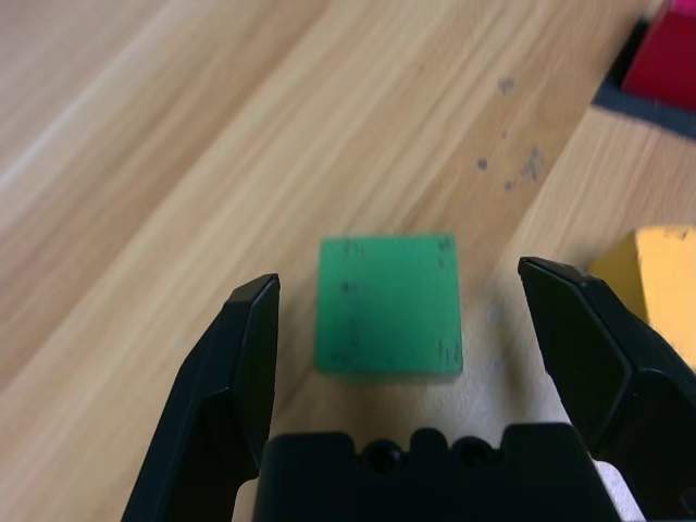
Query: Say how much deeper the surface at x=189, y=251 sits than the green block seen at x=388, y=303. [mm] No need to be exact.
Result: 60mm
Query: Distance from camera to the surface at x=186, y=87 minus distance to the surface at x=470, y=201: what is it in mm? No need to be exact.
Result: 47mm
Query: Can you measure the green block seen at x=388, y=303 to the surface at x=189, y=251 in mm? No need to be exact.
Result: 101mm
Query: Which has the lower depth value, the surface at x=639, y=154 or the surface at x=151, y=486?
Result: The surface at x=151, y=486
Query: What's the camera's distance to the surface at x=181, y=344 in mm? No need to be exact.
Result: 168mm
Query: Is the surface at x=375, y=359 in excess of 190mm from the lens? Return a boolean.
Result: False
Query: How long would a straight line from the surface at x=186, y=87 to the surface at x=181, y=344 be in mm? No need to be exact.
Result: 134mm
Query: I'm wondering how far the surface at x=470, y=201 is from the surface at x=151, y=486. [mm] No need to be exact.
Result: 146mm
